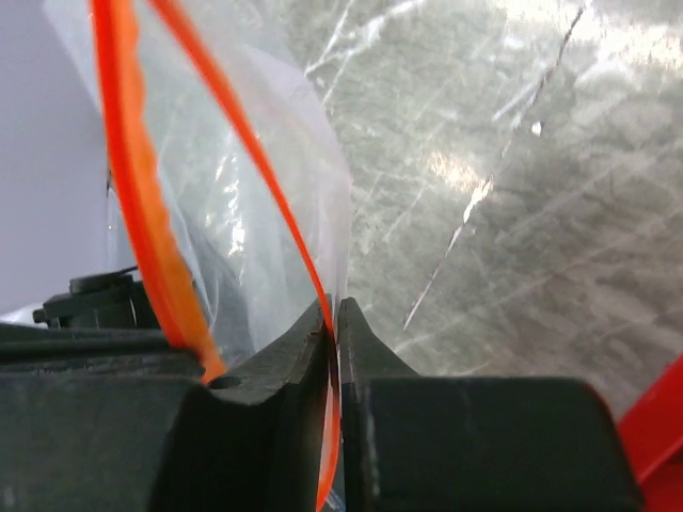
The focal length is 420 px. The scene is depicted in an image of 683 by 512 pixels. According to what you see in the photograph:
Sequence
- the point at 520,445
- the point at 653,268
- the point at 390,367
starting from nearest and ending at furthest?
the point at 520,445 < the point at 390,367 < the point at 653,268

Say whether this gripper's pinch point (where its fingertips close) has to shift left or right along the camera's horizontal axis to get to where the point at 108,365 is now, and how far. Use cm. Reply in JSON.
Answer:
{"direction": "left", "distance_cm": 6.6}

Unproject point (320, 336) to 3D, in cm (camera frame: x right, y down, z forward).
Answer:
(-0.7, 2.1, 10.5)

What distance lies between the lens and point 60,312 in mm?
367

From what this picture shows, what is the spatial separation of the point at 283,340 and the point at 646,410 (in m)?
0.106

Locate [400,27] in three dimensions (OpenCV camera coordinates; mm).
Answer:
(30, -132, 243)

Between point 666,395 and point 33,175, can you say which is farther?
point 33,175

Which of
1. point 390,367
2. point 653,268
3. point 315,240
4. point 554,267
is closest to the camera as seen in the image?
point 390,367

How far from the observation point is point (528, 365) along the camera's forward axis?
0.225m

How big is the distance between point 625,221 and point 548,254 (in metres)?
0.037

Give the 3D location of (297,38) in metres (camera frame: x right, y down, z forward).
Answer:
(-0.038, -0.157, 0.305)

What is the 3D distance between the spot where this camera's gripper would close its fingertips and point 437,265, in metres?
0.121

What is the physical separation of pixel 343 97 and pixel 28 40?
0.443 m

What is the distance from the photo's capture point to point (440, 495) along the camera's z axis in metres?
0.028

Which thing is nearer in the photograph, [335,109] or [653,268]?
[653,268]

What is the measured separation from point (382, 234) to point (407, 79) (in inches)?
3.83

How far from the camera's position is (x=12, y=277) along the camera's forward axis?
635 mm

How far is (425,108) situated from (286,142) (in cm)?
13.3

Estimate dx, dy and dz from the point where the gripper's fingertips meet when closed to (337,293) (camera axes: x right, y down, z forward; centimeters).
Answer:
(-0.4, 1.2, 17.5)

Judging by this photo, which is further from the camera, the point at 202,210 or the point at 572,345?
the point at 202,210

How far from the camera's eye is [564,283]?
0.671 ft

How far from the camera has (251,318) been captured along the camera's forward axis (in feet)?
1.337

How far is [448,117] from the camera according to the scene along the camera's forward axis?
9.14 inches

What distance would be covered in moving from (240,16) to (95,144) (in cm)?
38.0

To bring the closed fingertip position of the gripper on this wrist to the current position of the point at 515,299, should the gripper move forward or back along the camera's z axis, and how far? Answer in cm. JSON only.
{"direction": "forward", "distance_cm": 7.4}

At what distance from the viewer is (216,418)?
1.36 inches

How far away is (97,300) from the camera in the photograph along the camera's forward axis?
380 mm
